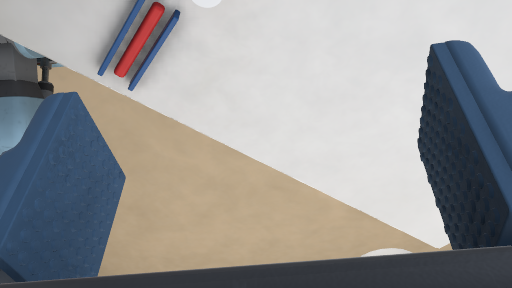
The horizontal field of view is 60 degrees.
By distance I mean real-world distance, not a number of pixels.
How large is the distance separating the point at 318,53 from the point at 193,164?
1.516m

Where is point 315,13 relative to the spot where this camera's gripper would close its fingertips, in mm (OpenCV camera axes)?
(80, -169, 467)

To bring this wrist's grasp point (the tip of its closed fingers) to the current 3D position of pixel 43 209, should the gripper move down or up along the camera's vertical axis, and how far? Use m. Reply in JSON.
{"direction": "down", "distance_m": 0.022}

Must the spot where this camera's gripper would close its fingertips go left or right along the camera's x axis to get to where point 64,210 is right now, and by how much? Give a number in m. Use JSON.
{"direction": "left", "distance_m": 0.048}

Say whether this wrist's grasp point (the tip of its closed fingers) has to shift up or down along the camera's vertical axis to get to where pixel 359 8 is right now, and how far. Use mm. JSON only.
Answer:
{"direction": "up", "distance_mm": 174}

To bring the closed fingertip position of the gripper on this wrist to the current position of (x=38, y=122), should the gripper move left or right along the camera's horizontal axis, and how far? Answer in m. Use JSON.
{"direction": "left", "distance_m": 0.056}

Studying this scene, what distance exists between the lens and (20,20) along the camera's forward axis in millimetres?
612

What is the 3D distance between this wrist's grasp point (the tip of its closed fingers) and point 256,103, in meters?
0.583

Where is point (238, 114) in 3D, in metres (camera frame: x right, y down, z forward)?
(-0.029, -0.048, 0.729)

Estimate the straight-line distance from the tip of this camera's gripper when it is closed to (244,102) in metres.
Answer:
0.583

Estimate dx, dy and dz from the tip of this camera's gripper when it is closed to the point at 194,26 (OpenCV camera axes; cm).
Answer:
(-8.5, -15.6, 48.4)

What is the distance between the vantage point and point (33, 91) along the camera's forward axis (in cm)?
105.4

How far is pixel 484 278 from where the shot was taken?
0.061 m

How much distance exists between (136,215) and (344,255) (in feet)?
4.048

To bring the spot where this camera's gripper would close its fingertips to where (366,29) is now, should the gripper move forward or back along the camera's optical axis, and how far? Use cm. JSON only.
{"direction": "forward", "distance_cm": 48.4}

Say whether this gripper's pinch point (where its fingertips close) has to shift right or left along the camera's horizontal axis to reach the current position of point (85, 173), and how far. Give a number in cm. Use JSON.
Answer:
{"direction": "left", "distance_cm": 4.8}

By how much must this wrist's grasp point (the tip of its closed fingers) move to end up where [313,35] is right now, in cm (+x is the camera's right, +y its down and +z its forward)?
(8.1, -14.5, 49.1)

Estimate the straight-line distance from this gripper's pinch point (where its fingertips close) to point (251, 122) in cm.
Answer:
61.1

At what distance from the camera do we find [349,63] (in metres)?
0.655

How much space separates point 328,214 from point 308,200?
16.7cm
